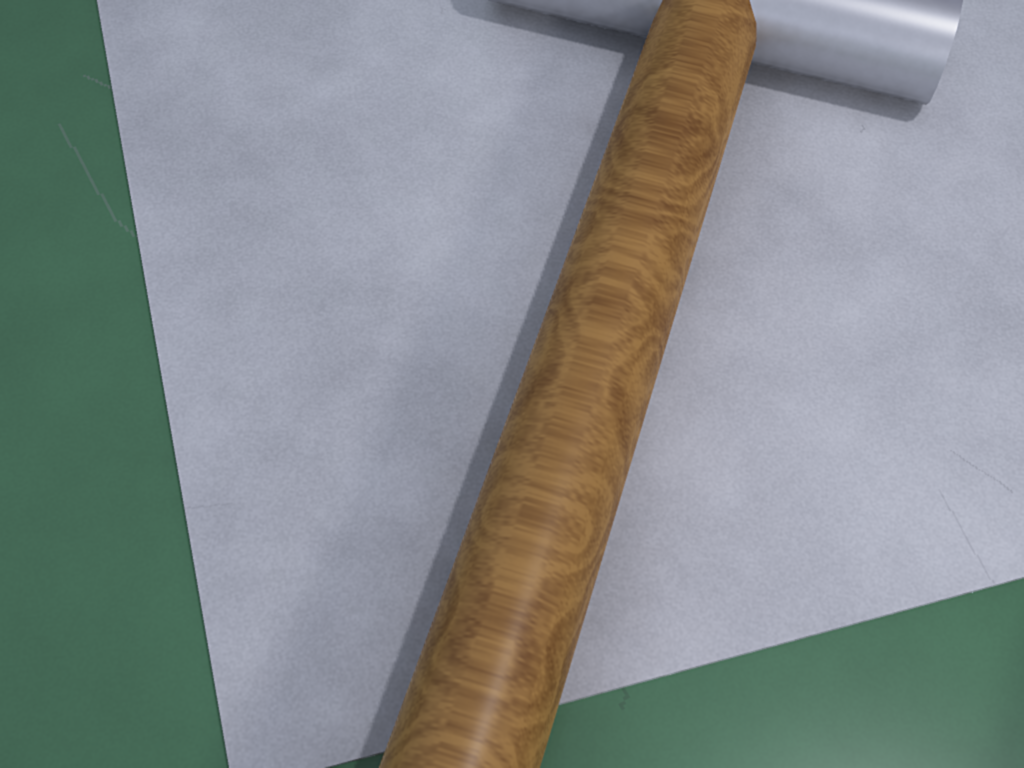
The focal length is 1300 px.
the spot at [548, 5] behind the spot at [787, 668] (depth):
7.8 centimeters
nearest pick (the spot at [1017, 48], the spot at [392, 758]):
The spot at [392, 758]
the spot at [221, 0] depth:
32.7 centimeters
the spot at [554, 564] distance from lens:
22.1 centimeters
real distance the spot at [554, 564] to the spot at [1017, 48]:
19.7 centimeters
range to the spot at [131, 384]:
26.7 centimeters
